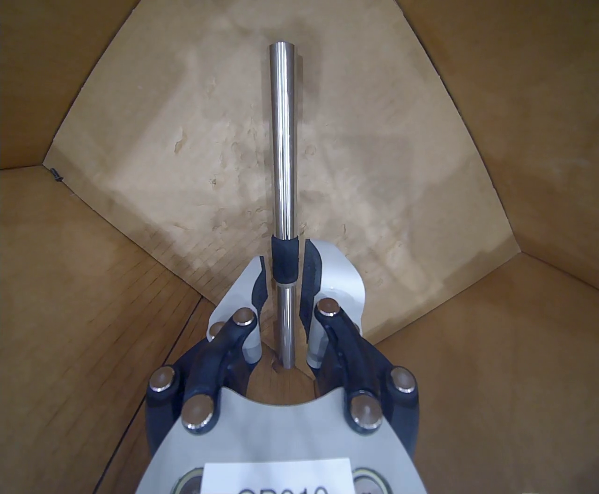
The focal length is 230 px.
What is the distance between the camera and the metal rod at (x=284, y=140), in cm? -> Somewhere near 11.9 centimetres.
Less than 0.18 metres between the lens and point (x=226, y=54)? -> yes
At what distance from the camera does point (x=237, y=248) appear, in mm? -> Somewhere near 167 millimetres.
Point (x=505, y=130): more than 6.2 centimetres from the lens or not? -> yes
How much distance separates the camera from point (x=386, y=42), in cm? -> It's roughly 11.2 centimetres from the lens.
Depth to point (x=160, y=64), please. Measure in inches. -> It's roughly 4.6 inches from the lens.
